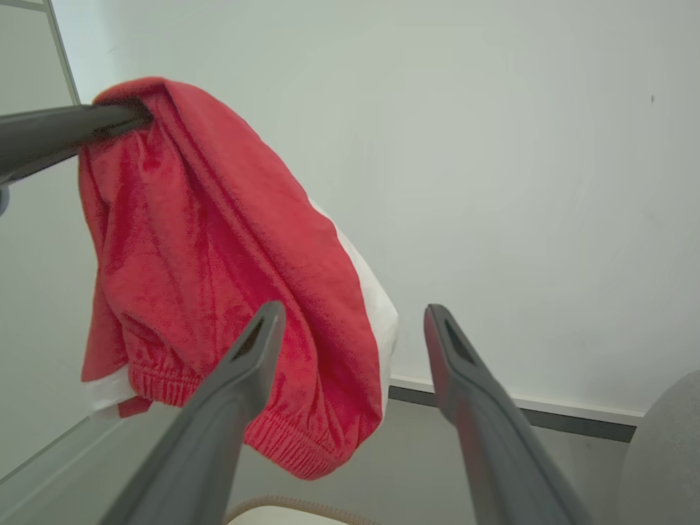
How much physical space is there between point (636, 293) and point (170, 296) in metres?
0.661

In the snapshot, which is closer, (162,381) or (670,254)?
(162,381)

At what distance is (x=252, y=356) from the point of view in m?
0.087

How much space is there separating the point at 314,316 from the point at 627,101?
21.88 inches

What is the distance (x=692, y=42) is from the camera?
0.429 metres

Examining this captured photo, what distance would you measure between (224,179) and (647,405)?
78.8 centimetres

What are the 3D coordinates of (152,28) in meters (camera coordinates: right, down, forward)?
(-0.404, -0.478, 0.752)

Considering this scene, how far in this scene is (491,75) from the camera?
53.7 cm

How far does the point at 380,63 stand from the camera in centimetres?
59.6

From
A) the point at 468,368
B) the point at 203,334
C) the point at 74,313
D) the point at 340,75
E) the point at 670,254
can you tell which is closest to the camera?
the point at 468,368

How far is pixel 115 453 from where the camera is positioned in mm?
780

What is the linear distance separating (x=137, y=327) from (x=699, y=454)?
0.453m

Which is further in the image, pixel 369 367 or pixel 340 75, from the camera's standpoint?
pixel 340 75

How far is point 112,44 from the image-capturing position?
2.638ft

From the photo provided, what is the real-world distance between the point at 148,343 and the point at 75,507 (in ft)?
2.600

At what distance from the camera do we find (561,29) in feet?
1.588

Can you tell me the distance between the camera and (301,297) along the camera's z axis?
17.0cm

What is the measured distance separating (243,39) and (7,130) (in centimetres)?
64.1

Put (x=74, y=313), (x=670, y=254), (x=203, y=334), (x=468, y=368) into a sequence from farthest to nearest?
(x=74, y=313), (x=670, y=254), (x=203, y=334), (x=468, y=368)

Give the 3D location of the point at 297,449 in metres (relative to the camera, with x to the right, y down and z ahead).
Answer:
(-0.025, 0.090, 0.163)

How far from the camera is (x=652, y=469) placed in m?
0.335

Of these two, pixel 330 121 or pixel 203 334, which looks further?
pixel 330 121

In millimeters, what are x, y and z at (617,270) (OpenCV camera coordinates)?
(425, 12, 545)
